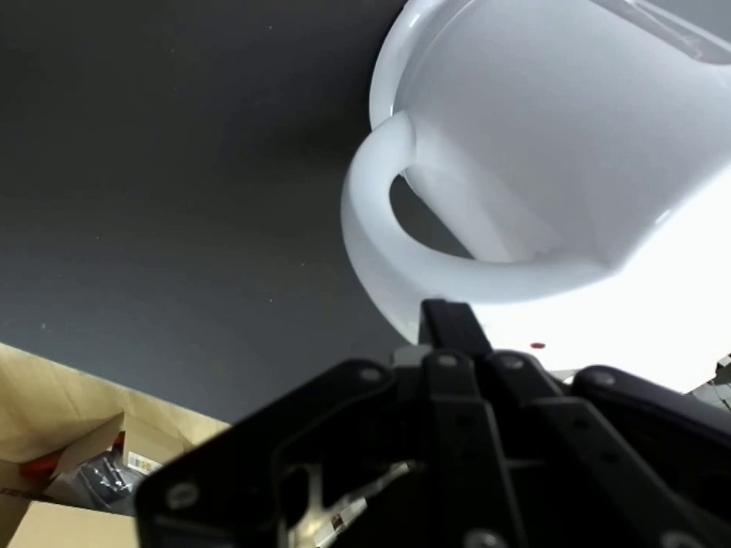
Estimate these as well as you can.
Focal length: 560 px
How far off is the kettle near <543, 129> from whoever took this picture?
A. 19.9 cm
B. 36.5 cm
A.
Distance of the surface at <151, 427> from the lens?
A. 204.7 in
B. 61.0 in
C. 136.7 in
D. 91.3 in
B.
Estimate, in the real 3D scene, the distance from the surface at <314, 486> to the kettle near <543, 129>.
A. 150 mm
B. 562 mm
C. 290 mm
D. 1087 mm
A.
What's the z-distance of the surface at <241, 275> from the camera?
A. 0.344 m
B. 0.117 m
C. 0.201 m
A.
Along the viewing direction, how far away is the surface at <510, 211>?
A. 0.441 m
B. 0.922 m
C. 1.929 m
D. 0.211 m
D.
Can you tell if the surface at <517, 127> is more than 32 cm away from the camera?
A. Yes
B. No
B.
